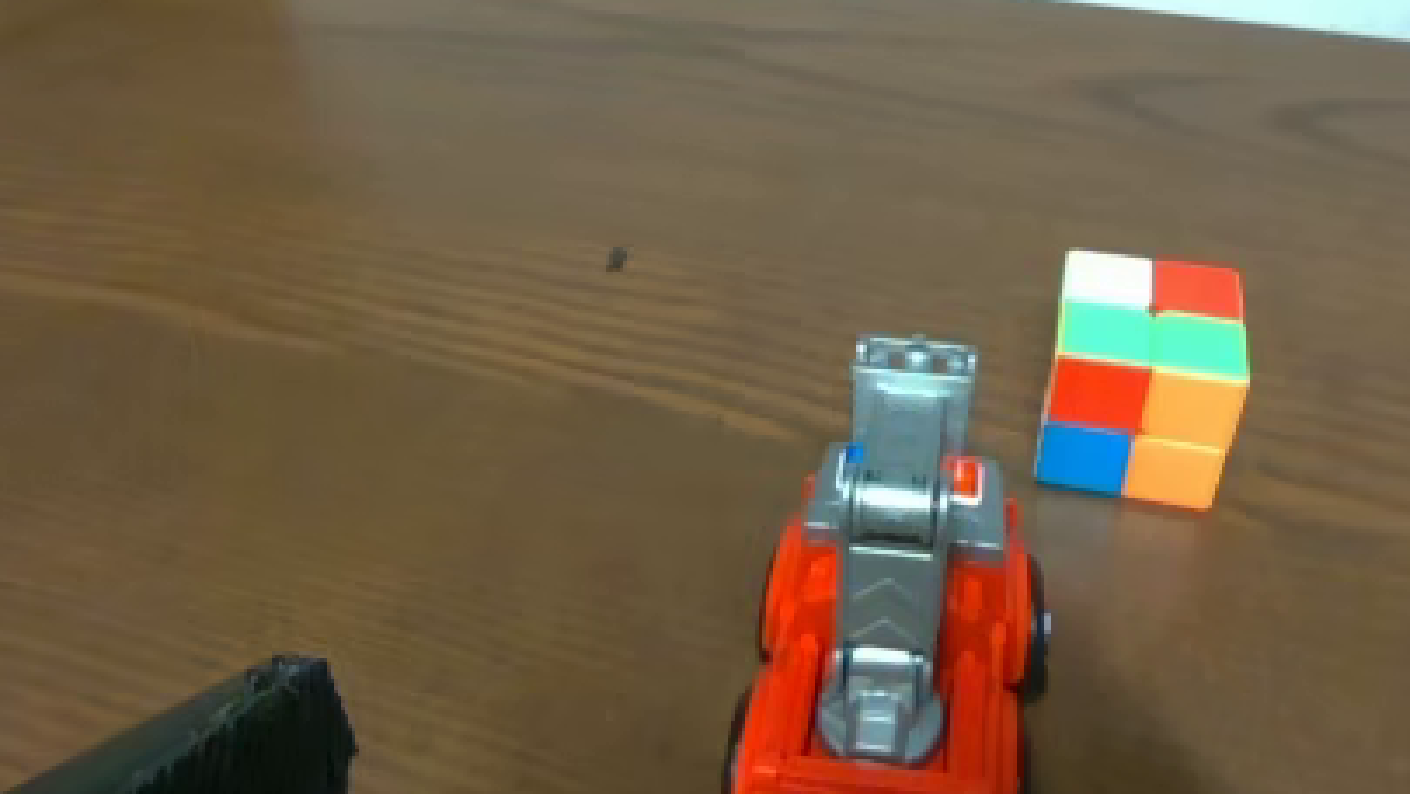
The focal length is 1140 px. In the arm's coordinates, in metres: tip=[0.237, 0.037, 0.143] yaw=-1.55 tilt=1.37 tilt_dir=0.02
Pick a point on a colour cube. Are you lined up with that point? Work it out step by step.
Colour cube: at (1143, 381)
Spot straight below the gripper: below the picture
Offset right in the picture ~ 0.076 m
Offset up in the picture ~ 0.168 m
Picture right, in the arm's axes = (cos(yaw), sin(yaw)) = (cos(-1.55), sin(-1.55)) = (0.021, -1.000)
Picture up, in the arm's axes = (-sin(yaw), cos(yaw)) = (1.000, 0.021)
Move = offset right * picture right + offset up * picture up = 0.076 * (0.021, -1.000) + 0.168 * (1.000, 0.021) = (0.170, -0.072) m
New position = tip + move = (0.237, 0.037) + (0.170, -0.072) = (0.407, -0.035) m
Length of the move = sqrt(0.170**2 + (-0.072)**2) = 0.185 m
Lined up (within 0.02 m)? 0.185 >= 0.02, so no
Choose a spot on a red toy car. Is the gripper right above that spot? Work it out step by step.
Red toy car: at (893, 666)
Spot straight below the gripper: below the picture
Offset right in the picture ~ 0.009 m
Offset up in the picture ~ 0.074 m
Picture right, in the arm's axes = (cos(yaw), sin(yaw)) = (cos(-1.55), sin(-1.55)) = (0.021, -1.000)
Picture up, in the arm's axes = (-sin(yaw), cos(yaw)) = (1.000, 0.021)
Move = offset right * picture right + offset up * picture up = 0.009 * (0.021, -1.000) + 0.074 * (1.000, 0.021) = (0.074, -0.007) m
New position = tip + move = (0.237, 0.037) + (0.074, -0.007) = (0.311, 0.030) m
Length of the move = sqrt(0.074**2 + (-0.007)**2) = 0.074 m
Lined up (within 0.02 m)? 0.074 >= 0.02, so no
